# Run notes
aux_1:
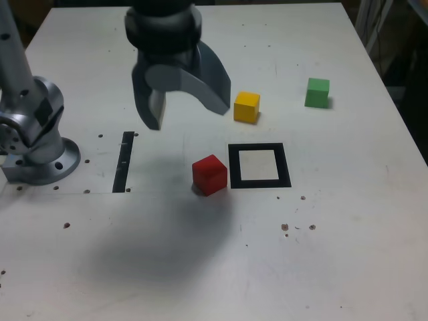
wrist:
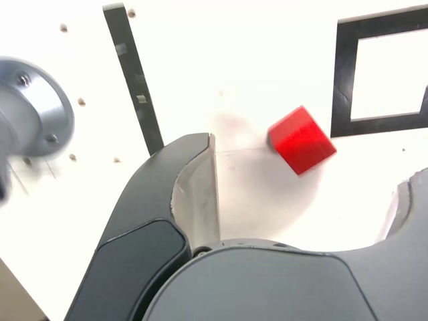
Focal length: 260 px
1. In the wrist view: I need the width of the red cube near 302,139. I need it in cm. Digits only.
4.0
